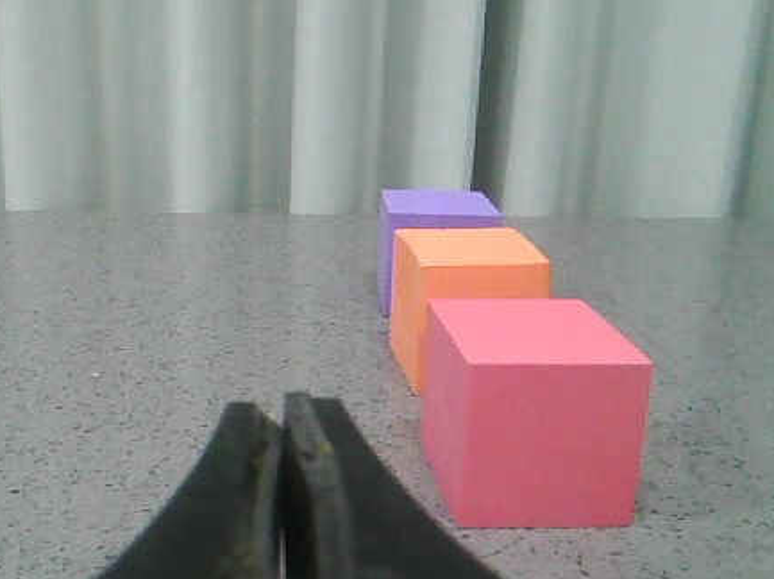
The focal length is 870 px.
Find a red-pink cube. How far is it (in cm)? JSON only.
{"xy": [537, 395], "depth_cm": 28.2}
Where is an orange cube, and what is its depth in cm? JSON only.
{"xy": [481, 261], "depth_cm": 38.1}
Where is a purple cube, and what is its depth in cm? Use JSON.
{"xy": [406, 208], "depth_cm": 48.0}
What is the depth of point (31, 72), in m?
0.69
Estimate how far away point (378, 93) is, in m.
0.72
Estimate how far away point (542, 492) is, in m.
0.29
